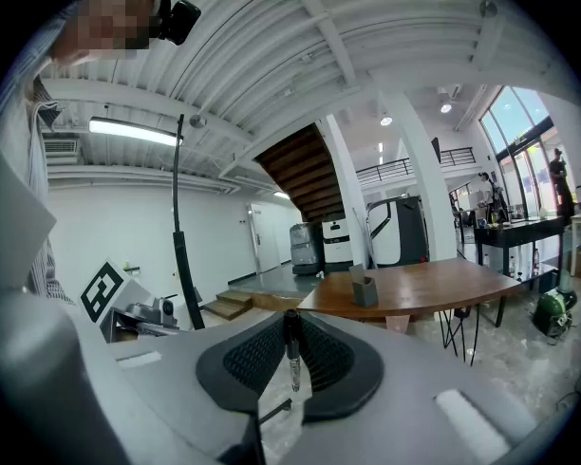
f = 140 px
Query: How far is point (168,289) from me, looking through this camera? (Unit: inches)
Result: ~80.1in
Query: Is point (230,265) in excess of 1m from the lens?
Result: yes
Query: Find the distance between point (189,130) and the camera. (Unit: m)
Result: ~1.564m
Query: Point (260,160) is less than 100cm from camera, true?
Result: no
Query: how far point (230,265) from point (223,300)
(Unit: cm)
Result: ~86.6cm
